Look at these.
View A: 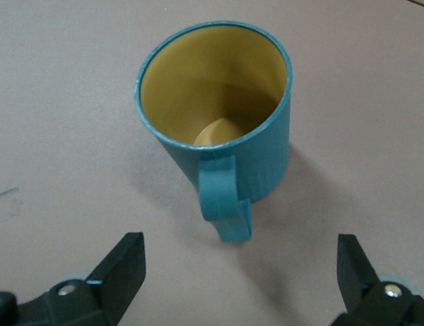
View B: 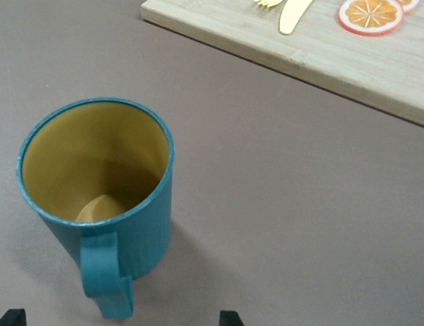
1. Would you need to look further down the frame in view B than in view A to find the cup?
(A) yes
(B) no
A
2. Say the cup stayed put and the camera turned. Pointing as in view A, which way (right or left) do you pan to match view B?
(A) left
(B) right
B
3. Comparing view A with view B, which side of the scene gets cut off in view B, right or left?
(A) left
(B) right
A
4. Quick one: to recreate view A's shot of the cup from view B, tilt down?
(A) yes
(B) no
A
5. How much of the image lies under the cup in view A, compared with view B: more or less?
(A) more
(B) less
A
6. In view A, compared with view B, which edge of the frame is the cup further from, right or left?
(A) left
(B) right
A
